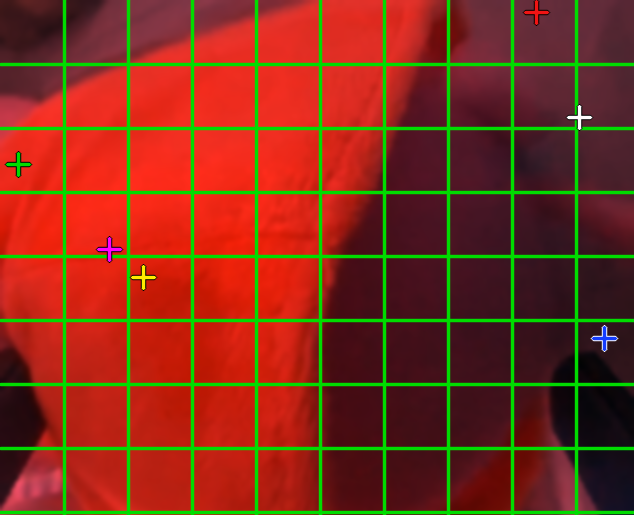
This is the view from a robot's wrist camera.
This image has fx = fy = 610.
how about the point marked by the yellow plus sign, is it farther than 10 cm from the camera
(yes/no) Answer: No.
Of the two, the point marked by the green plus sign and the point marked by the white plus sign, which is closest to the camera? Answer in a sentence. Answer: Comparing the point marked by the green plus sign with the point marked by the white plus sign, the nearer to the camera is the point marked by the green plus sign.
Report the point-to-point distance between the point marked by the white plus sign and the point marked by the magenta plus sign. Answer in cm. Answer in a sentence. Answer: From the point marked by the white plus sign to the point marked by the magenta plus sign it is 12.0 cm.
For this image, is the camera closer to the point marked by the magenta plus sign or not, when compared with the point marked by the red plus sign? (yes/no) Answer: Yes.
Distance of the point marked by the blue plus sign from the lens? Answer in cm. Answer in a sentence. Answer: Relative to the camera, the point marked by the blue plus sign sits at a depth of 12.3 cm.
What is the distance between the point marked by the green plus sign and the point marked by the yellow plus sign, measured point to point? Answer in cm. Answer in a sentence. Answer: Taking depth into account, the point marked by the green plus sign and the point marked by the yellow plus sign are 4.4 cm apart.
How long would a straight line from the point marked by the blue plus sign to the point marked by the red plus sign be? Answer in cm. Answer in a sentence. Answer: The distance from the point marked by the blue plus sign to the point marked by the red plus sign is 9.9 cm.
